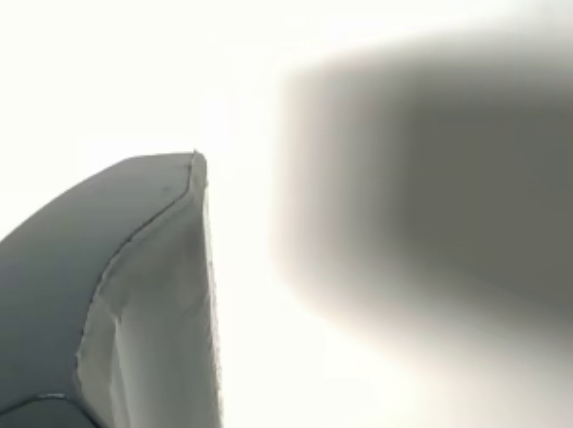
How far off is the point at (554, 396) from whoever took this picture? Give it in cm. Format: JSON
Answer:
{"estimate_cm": 25.6}
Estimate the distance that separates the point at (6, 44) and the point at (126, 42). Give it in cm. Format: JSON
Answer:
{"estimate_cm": 4.4}
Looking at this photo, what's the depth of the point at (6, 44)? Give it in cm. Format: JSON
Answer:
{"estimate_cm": 23.9}
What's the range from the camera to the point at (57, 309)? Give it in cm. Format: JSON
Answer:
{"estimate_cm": 8.2}
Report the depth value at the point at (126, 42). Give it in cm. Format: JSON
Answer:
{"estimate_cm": 22.9}
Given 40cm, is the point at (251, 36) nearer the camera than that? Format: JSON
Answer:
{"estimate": true}
